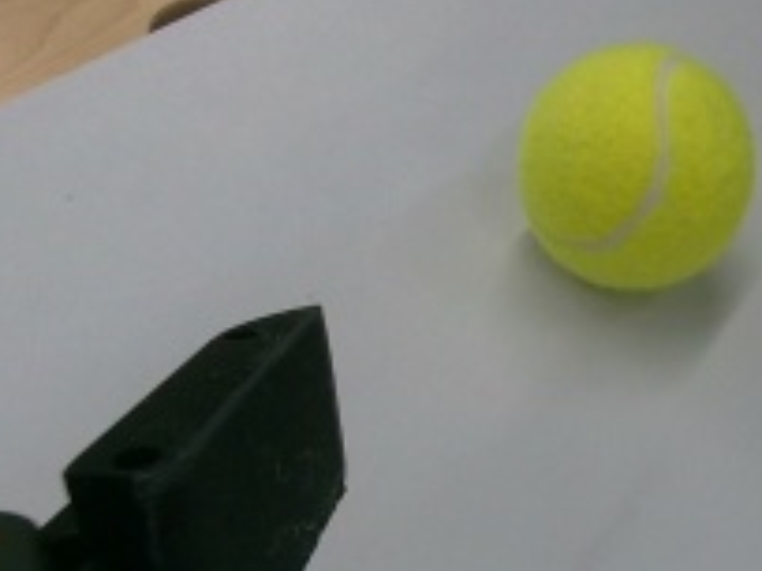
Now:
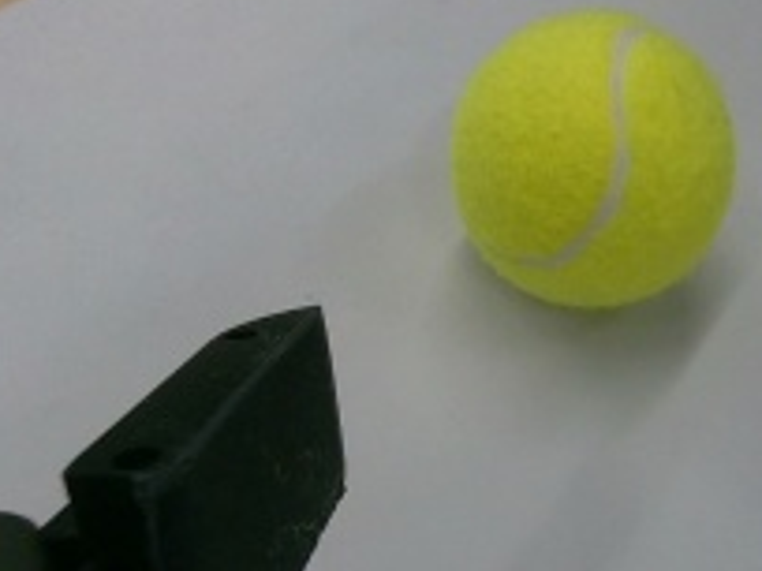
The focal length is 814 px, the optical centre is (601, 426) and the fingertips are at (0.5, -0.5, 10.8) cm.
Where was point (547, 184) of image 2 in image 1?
[602, 179]
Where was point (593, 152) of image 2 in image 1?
[641, 153]
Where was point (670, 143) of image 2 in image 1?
[703, 148]
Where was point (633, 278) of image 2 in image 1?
[668, 261]
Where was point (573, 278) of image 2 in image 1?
[619, 260]
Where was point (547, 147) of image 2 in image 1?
[603, 149]
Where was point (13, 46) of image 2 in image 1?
[122, 79]
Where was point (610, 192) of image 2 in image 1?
[653, 186]
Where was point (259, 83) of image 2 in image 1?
[345, 105]
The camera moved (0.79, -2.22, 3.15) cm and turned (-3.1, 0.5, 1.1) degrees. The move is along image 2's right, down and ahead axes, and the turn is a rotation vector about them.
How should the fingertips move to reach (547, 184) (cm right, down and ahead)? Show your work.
In image 1: (602, 179)
Lens distortion: small
Corrected for the turn = (602, 179) rotated by (3.1, -0.5, -1.1) degrees = (590, 130)
Shift in y = 130 - 184 = -54 px
Pixels from centre = 130 - 426 = -296 px
Depth = (focal length × move down - pixels from centre × move ahead) / shift = (814 × (-2.22) - (-296) × 3.15) / (-54) = (-1807.08 - (-932.4)) / (-54) = -874.68 / (-54) = 16.2 cm
Right of the camera = (x - centre x) × depth / focal length = (547 - 601) × 16.2 / 814 = -1.1 cm
Down from the camera = (y - centre y) × depth / focal length = (184 - 426) × 16.2 / 814 = -4.8 cm
Offset = (right, down, depth) - fingertips = (-1.1, -4.8, 16.2) - (0.5, -0.5, 10.8) = (-1.6, -4.3, 5.4) cm
Between the fingers? no
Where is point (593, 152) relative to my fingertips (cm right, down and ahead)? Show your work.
In image 1: (641, 153)
Lens distortion: small
Corrected for the turn = (641, 153) rotated by (3.1, -0.5, -1.1) degrees = (629, 102)
Shift in y = 102 - 152 = -50 px
Pixels from centre = 102 - 426 = -324 px
Depth = (focal length × move down - pixels from centre × move ahead) / shift = (814 × (-2.22) - (-324) × 3.15) / (-50) = (-1807.08 - (-1020.6)) / (-50) = -786.48 / (-50) = 15.7 cm
Right of the camera = (x - centre x) × depth / focal length = (593 - 601) × 15.7 / 814 = -0.2 cm
Down from the camera = (y - centre y) × depth / focal length = (152 - 426) × 15.7 / 814 = -5.3 cm
Offset = (right, down, depth) - fingertips = (-0.2, -5.3, 15.7) - (0.5, -0.5, 10.8) = (-0.7, -4.8, 4.9) cm
Between the fingers? no
